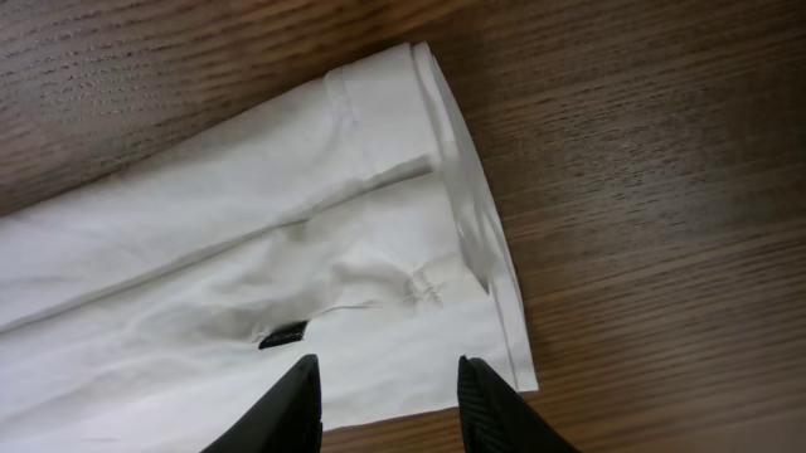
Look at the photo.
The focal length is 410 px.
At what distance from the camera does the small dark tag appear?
7 inches.

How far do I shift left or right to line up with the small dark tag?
2 inches to the left.

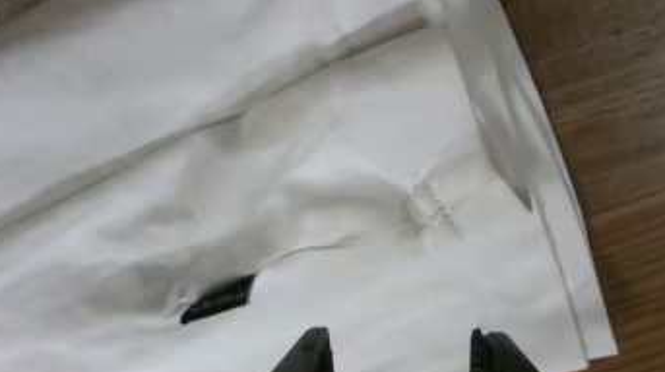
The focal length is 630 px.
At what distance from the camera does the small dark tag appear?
7 inches.

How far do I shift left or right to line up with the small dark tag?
2 inches to the left.

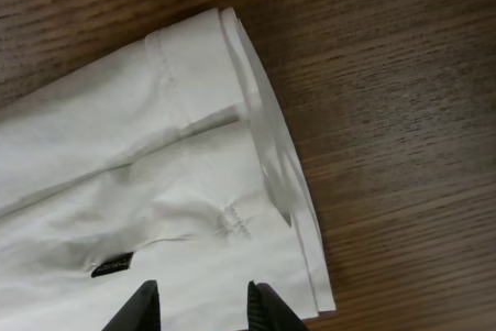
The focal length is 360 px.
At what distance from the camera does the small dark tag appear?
7 inches.

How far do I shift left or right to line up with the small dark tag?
2 inches to the left.

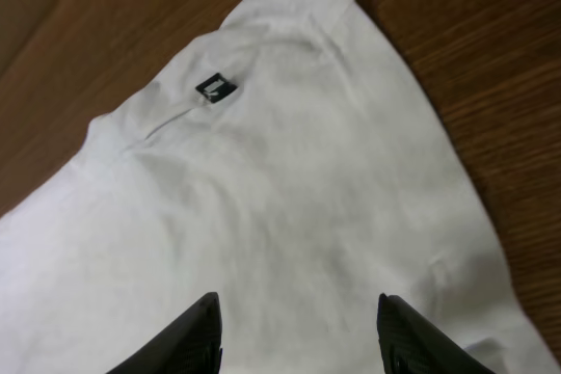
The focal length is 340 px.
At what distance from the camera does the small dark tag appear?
7 inches.

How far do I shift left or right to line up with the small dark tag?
2 inches to the left.

